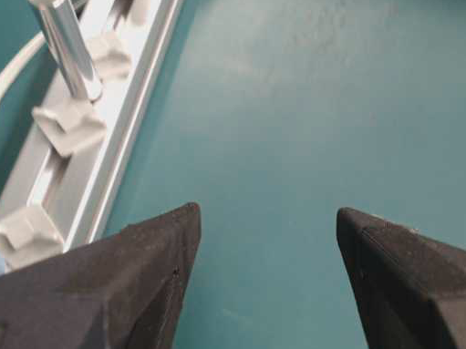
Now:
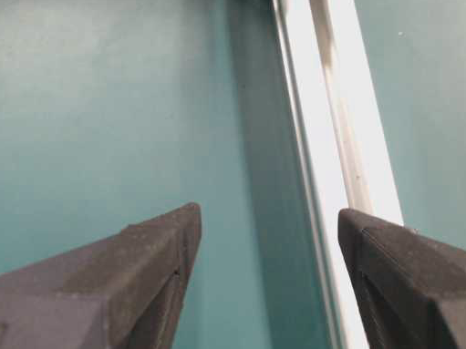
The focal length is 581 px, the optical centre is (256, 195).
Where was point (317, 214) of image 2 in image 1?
out of view
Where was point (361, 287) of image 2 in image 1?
on the gripper
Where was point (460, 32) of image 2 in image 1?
out of view
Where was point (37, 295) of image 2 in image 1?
on the gripper
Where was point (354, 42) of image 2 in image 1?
out of view
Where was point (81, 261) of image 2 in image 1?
on the gripper
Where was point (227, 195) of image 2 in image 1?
out of view
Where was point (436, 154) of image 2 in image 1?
out of view
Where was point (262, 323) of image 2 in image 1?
out of view
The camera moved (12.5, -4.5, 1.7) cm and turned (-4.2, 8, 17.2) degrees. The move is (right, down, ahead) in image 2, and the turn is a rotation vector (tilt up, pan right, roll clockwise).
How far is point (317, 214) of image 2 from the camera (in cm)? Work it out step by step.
Same point in image 1: out of view, so can't triangulate
Depth ≈ 22.7 cm
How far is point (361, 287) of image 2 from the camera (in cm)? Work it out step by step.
Same point in image 1: it moves with the camera, so can't triangulate
Depth ≈ 14.2 cm
